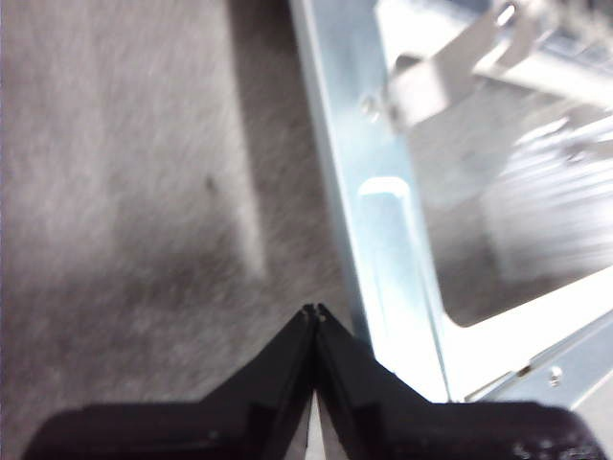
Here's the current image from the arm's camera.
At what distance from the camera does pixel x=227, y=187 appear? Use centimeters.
Roughly 15.5 cm.
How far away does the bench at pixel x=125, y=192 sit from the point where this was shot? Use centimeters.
I'd estimate 13.2 cm.
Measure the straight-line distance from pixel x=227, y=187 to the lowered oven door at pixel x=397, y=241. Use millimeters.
About 67 mm apart.
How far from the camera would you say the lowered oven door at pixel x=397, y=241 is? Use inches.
Maybe 4.7 in.
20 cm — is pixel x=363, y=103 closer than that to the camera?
Yes.
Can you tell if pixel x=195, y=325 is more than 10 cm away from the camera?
Yes.
